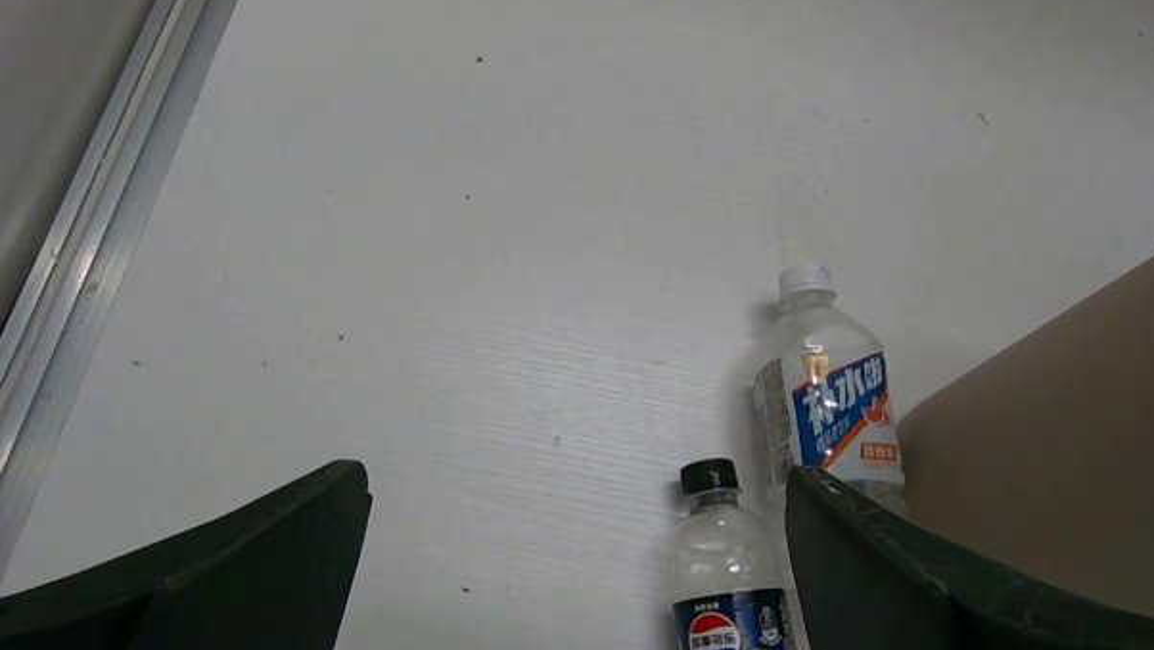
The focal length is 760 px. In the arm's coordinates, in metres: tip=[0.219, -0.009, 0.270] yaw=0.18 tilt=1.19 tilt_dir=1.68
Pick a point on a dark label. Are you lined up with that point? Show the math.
Dark label: pixel (735, 637)
Spot straight below the gripper: (510, 572)
Error right in the picture ~ 0.104 m
Error up in the picture ~ -0.032 m
Picture right, in the arm's axes = (cos(yaw), sin(yaw)) = (cos(0.18), sin(0.18)) = (0.984, 0.179)
Picture up, in the arm's axes = (-sin(yaw), cos(yaw)) = (-0.179, 0.984)
Move = error right * picture right + error up * picture up = 0.104 * (0.984, 0.179) + (-0.032) * (-0.179, 0.984) = (0.108, -0.013) m
New position = tip + move = (0.219, -0.009) + (0.108, -0.013) = (0.327, -0.022) m
Length of the move = sqrt(0.108**2 + (-0.013)**2) = 0.109 m
Lined up (within 0.02 m)? 0.109 >= 0.02, so no
